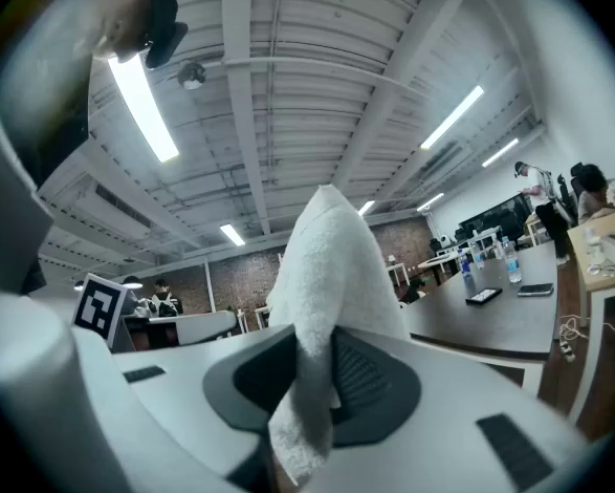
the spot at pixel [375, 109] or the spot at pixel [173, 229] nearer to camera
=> The spot at pixel [375, 109]
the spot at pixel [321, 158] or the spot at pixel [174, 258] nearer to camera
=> The spot at pixel [321, 158]
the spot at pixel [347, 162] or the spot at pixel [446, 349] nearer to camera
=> The spot at pixel [446, 349]
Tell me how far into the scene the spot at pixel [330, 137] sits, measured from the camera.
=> 211 cm
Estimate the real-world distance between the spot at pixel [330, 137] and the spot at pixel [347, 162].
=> 54 cm
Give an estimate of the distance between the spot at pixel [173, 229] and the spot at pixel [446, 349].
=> 403 cm
